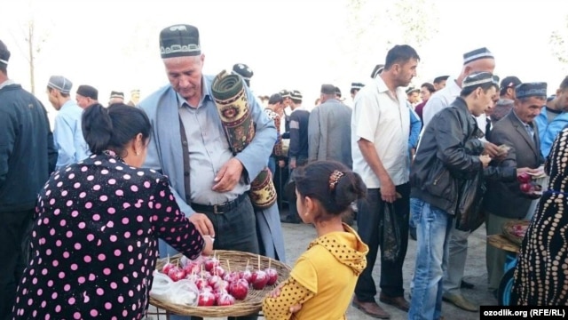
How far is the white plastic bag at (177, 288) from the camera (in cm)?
201.8
